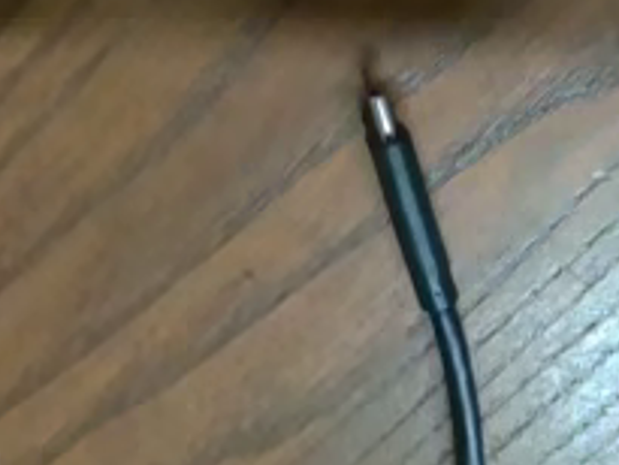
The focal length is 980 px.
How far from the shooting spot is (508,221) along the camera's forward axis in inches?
6.15

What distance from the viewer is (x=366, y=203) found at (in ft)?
0.521

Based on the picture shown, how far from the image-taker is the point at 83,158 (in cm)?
16.4

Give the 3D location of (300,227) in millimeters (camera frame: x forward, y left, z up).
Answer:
(162, 1, 1)

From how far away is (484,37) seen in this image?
0.147 m

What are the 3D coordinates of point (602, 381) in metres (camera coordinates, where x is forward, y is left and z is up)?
(0.163, -0.049, -0.025)

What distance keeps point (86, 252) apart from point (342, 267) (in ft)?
0.144

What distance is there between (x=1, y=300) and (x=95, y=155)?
0.033m

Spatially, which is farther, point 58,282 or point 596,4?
point 58,282

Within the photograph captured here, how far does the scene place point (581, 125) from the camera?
0.149 meters

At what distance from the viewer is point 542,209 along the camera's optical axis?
15.5 cm

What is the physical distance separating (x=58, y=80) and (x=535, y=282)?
0.276 ft

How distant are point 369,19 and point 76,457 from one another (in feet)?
0.315

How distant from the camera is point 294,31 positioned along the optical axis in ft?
0.496

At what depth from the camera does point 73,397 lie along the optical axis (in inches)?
7.06

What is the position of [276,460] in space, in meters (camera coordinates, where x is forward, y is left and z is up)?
(0.177, 0.006, -0.040)

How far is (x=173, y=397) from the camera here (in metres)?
0.176

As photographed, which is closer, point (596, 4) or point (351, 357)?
point (596, 4)

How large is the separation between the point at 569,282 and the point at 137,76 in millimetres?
77
